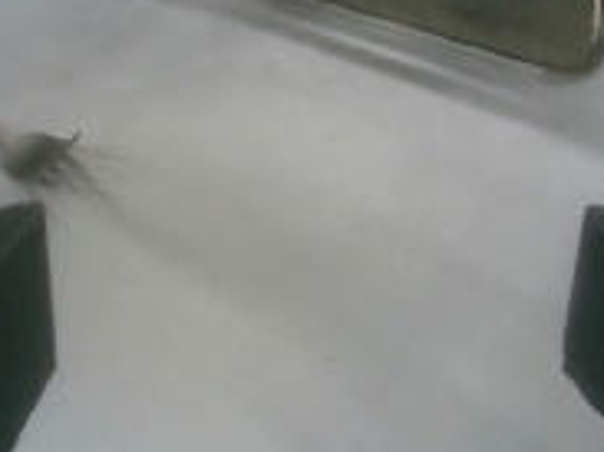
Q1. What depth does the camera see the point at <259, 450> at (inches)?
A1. About 7.5 in

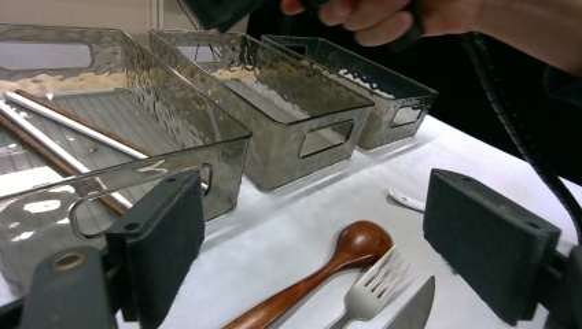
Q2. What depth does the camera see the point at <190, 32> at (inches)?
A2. About 16.6 in

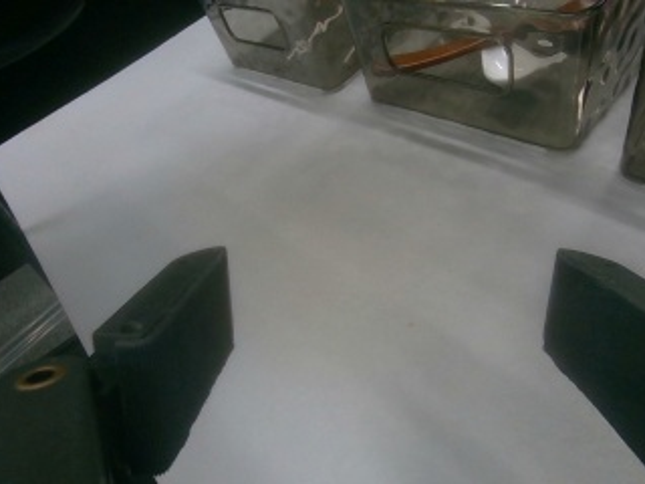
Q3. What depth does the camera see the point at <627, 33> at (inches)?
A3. About 8.0 in

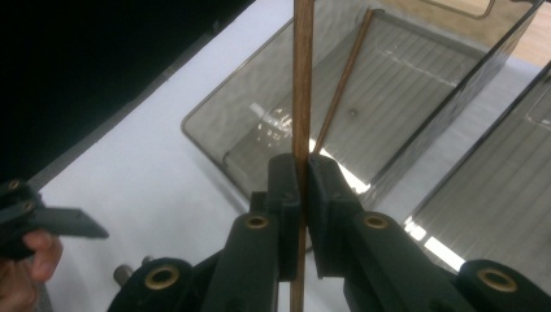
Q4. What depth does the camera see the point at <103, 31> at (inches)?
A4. About 38.7 in

